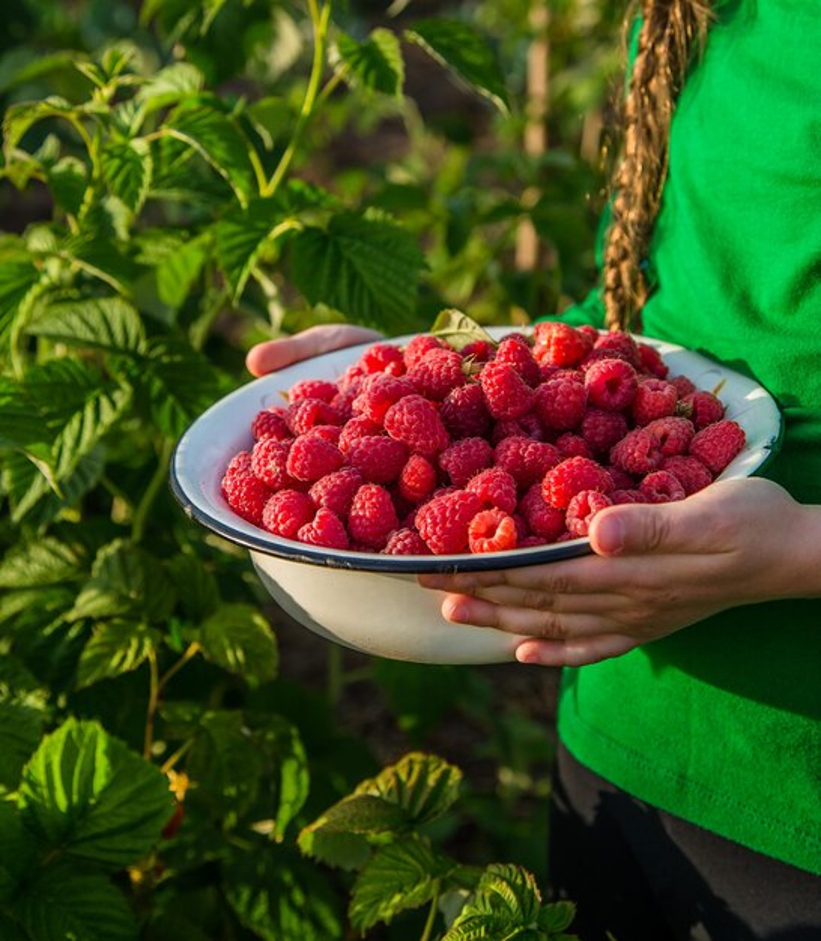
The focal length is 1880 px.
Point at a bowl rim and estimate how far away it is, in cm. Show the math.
Position in the image: (426, 561)
Opposite edges: (196, 520), (778, 444)
Apparent span = √((778 - 196)² + (520 - 444)²) = 587 px
Real span ≈ 22.5 cm
Depth = focal length × real span / apparent span = 1880 × 22.5 / 587 = 72.1 cm
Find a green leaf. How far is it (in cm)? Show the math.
Position in the image: (93, 797)
Opposite edges: (33, 755), (157, 839)
Apparent span = √((157 - 33)² + (839 - 755)²) = 150 px
Real span ≈ 6.8 cm
Depth = focal length × real span / apparent span = 1880 × 6.8 / 150 = 85.2 cm
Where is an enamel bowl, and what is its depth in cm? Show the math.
Position in the image: (388, 580)
Opposite edges: (199, 522), (776, 445)
Apparent span = √((776 - 199)² + (522 - 445)²) = 582 px
Real span ≈ 24.0 cm
Depth = focal length × real span / apparent span = 1880 × 24.0 / 582 = 77.5 cm
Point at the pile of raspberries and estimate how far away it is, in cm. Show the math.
Position in the image: (480, 444)
Opposite edges: (223, 480), (733, 421)
Apparent span = √((733 - 223)² + (480 - 421)²) = 513 px
Real span ≈ 21.7 cm
Depth = focal length × real span / apparent span = 1880 × 21.7 / 513 = 79.5 cm
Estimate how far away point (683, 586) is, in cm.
73.5
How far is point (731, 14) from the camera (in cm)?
85.3
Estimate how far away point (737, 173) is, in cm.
82.9
